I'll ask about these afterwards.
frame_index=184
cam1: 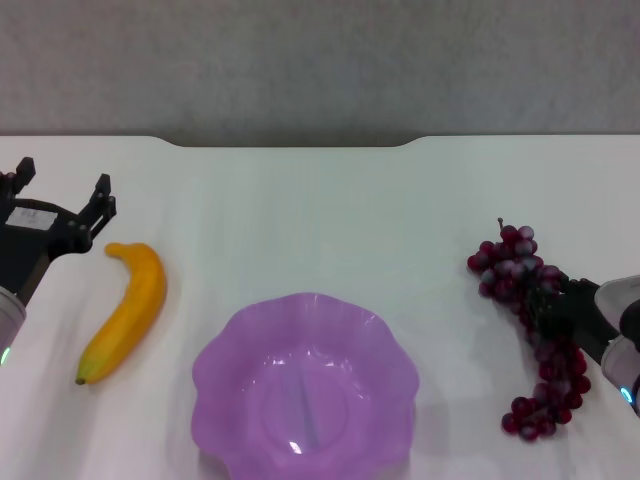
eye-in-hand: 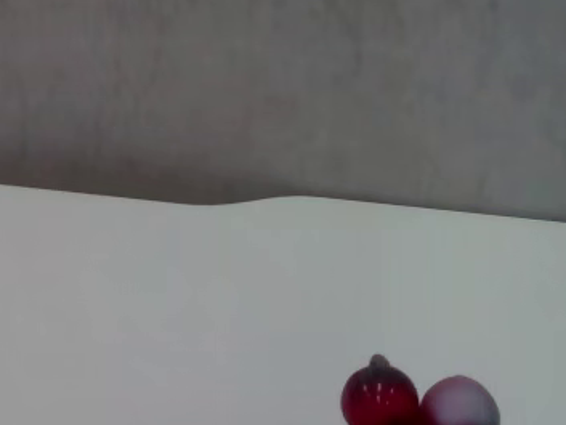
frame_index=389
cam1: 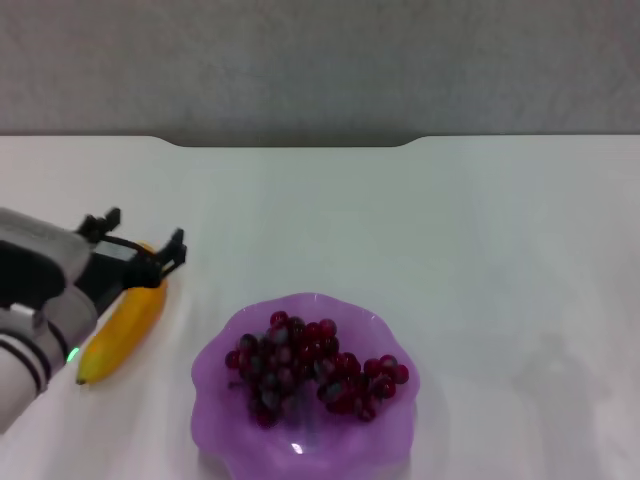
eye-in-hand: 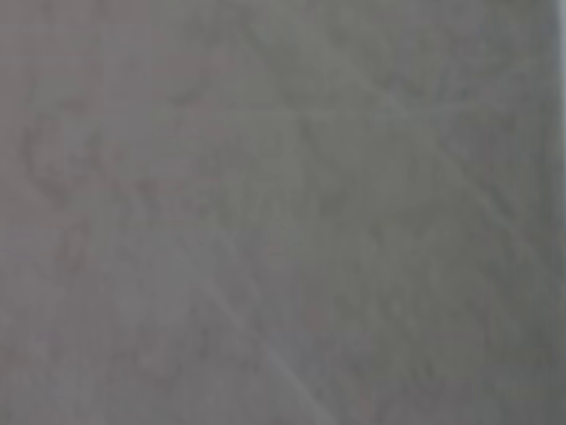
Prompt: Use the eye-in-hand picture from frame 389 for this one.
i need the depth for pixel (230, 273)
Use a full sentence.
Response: The distance between the lens and pixel (230, 273) is 504 mm.

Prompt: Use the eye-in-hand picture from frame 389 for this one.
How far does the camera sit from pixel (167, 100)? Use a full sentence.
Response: From the lens, pixel (167, 100) is about 506 mm away.

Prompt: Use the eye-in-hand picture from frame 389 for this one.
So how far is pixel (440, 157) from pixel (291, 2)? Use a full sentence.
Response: From pixel (440, 157) to pixel (291, 2) it is 115 mm.

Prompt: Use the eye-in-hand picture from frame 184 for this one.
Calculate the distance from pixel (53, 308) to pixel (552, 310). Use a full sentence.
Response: Measured point to point, pixel (53, 308) and pixel (552, 310) are 206 mm apart.

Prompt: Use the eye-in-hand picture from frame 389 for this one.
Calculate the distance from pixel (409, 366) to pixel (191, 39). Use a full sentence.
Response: Going straight from pixel (409, 366) to pixel (191, 39) covers 207 mm.

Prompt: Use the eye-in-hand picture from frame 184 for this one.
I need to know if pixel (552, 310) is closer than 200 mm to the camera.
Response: No

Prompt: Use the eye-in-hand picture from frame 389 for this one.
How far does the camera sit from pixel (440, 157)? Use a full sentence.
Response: In camera coordinates, pixel (440, 157) has a depth of 520 mm.

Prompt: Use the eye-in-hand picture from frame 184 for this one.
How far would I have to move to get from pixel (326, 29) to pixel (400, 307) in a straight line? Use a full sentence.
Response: The distance separating pixel (326, 29) and pixel (400, 307) is roughly 139 mm.

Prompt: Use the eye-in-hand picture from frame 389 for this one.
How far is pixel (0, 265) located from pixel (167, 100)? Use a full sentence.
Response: The distance of pixel (0, 265) from pixel (167, 100) is about 120 mm.

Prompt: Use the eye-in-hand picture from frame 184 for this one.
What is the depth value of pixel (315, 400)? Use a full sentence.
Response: Pixel (315, 400) appears at a camera distance of 347 mm.

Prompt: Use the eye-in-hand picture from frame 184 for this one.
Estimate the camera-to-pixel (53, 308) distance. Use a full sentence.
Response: The distance from the camera to pixel (53, 308) is 396 mm.

